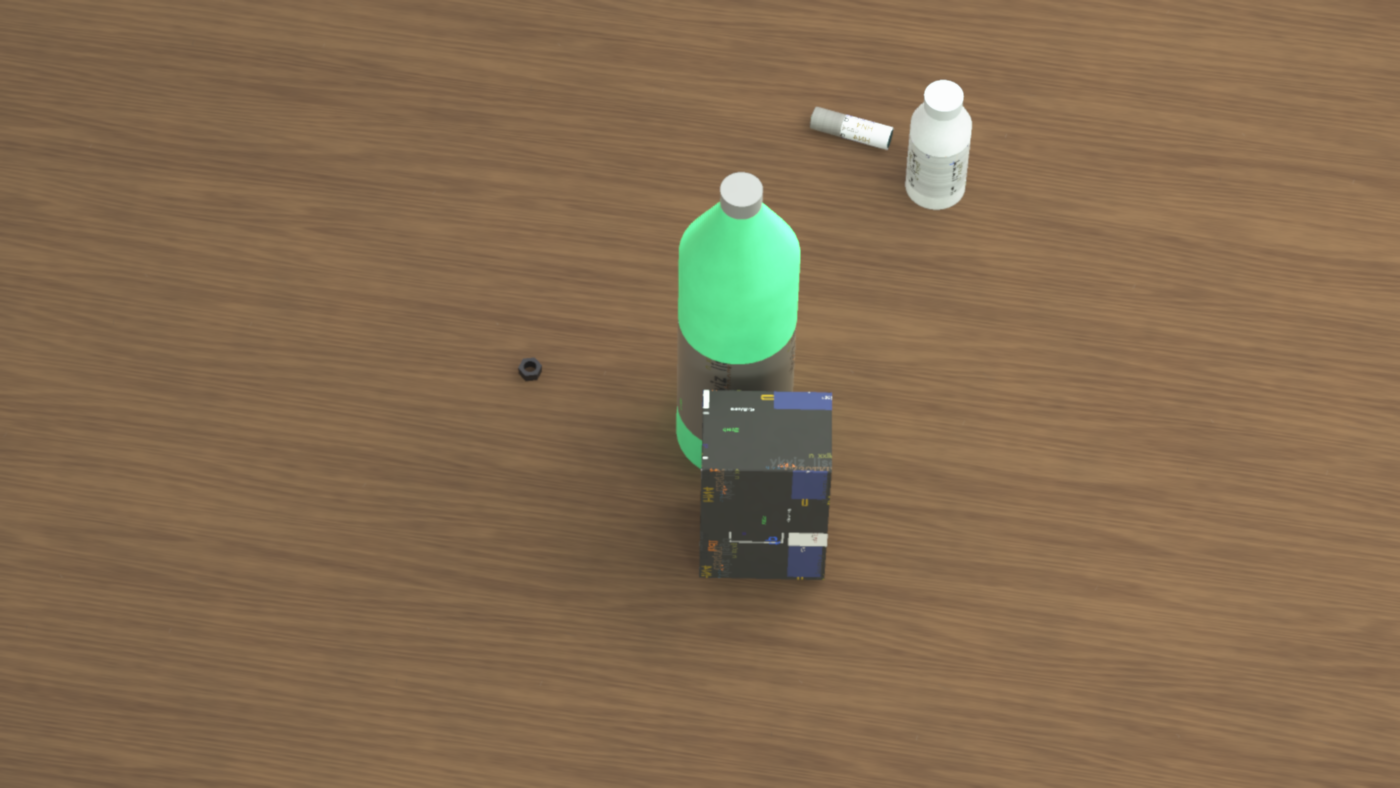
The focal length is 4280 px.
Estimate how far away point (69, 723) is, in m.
3.141
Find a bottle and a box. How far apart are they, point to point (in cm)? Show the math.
Bottle: at (734, 304), depth: about 307.4 cm
Box: at (765, 484), depth: about 310.6 cm
Gap in the image plane: about 13.2 cm
Depth gap = 310.6 - 307.4 = 3.2 cm
Distance = sqrt(gap in the image plane^2 + depth gap^2) = sqrt(13.2^2 + 3.2^2) = 13.6 cm
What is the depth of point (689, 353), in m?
3.157
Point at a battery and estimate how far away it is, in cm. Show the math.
Location: (851, 128)
Opposite edges: (811, 116), (891, 139)
Size in pixels = sqrt((891 - 811)^2 + (139 - 116)^2) = 83 px
True size: about 6.7 cm
Distance = focal length * true size / size in pixels = 4280 * 6.7 / 83 = 345.5 cm
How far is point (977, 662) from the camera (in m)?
3.179
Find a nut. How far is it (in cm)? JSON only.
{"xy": [527, 364], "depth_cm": 331.7}
